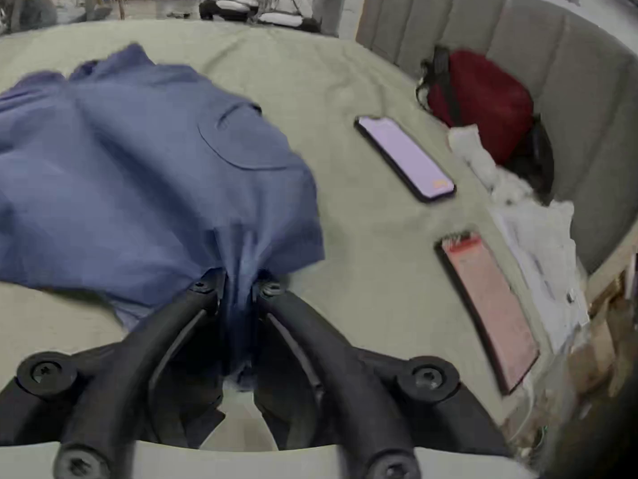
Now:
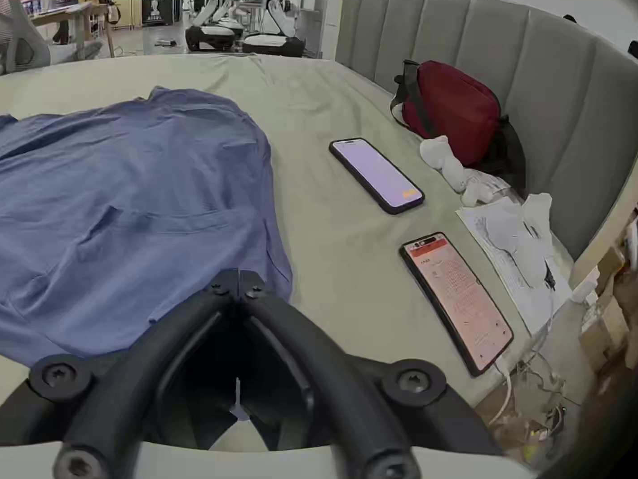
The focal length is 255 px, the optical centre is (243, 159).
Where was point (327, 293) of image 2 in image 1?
[358, 291]
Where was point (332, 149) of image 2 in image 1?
[358, 126]
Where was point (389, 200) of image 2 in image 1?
[421, 188]
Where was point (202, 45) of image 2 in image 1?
[216, 17]
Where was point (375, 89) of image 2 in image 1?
[399, 74]
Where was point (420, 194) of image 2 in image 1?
[452, 185]
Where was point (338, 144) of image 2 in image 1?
[364, 120]
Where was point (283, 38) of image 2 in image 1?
[299, 18]
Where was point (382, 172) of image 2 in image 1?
[412, 157]
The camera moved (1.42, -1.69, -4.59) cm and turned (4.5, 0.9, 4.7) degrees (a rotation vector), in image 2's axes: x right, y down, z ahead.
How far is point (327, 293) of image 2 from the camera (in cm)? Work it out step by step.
Match in image 1: (358, 291)
Lens distortion: too large to triangulate
Depth by eye ≈ 19.3 cm
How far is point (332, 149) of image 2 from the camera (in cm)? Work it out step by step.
Match in image 1: (358, 126)
Lens distortion: too large to triangulate
Depth by eye ≈ 37.9 cm
